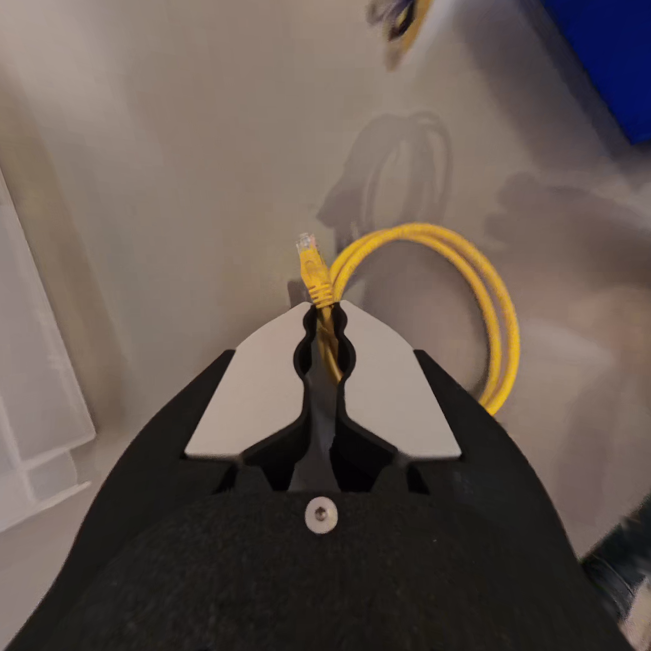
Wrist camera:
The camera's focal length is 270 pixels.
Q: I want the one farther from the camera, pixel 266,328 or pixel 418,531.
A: pixel 266,328
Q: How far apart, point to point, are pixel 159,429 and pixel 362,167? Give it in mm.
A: 199 mm
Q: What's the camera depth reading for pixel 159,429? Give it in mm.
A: 68 mm
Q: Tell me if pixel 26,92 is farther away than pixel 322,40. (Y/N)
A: N
